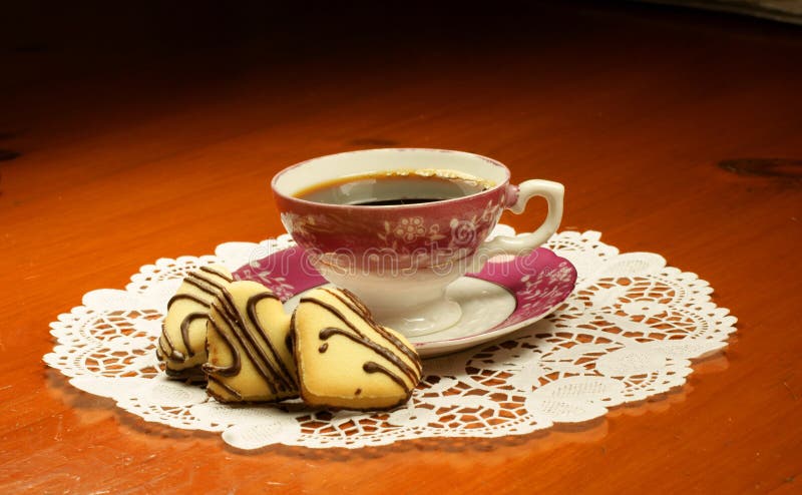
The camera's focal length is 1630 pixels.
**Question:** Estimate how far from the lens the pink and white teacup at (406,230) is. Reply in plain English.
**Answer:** Depth: 0.622 m.

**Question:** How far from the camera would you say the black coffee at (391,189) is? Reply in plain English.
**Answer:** Maybe 0.681 m.

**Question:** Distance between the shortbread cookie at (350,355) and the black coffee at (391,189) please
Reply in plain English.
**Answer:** 0.115 m or so.

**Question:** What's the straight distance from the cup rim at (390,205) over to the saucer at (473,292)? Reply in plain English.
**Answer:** Straight line: 0.077 m.

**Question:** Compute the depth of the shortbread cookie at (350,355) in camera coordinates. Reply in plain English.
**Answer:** Maybe 0.586 m.

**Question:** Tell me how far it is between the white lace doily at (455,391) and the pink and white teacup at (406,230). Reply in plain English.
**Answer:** I get 0.064 m.

